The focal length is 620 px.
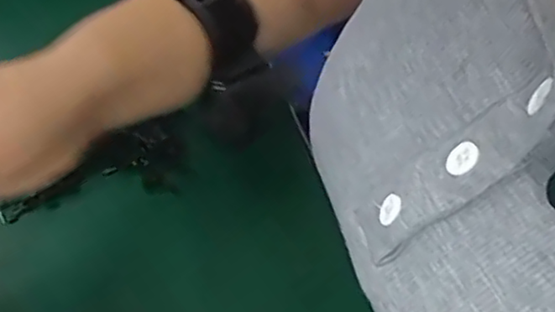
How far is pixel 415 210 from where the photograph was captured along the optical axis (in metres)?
0.212

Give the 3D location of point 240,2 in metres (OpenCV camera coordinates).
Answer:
(-0.021, -0.084, 0.345)

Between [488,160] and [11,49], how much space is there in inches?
16.40

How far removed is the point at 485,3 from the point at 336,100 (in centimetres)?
7.3

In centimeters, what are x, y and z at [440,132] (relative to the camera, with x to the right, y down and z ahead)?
(5.4, -0.8, 21.9)

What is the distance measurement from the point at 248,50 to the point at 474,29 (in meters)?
0.164

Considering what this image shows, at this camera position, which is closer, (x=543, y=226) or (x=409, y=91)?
(x=543, y=226)

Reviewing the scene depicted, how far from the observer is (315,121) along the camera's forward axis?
0.930 ft

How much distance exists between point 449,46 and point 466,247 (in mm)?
70

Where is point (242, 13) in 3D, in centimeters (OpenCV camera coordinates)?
(-2.0, -7.8, 34.7)

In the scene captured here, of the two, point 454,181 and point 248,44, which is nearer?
point 454,181

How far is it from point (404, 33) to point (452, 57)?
0.98 inches

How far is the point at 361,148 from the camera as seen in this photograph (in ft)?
0.809

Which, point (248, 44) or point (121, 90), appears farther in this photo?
point (248, 44)

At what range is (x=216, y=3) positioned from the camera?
13.09 inches

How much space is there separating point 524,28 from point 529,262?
70mm

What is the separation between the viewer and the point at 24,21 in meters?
0.493

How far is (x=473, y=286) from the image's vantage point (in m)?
0.195

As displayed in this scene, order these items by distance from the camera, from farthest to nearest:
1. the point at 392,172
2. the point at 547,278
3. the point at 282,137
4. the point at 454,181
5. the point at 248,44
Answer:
1. the point at 282,137
2. the point at 248,44
3. the point at 392,172
4. the point at 454,181
5. the point at 547,278

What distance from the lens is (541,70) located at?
19.4 centimetres

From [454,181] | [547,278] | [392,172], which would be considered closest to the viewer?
[547,278]

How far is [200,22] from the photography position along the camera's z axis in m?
0.328

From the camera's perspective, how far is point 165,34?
12.21 inches
